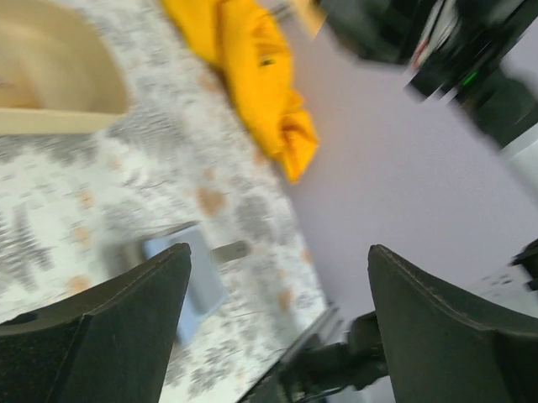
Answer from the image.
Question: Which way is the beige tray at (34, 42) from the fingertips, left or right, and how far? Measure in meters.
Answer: Left: 0.211 m.

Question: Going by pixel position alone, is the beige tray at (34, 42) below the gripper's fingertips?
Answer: No.

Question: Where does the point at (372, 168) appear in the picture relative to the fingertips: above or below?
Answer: Above.

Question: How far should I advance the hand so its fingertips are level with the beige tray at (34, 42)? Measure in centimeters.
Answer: Approximately 21.9 cm.

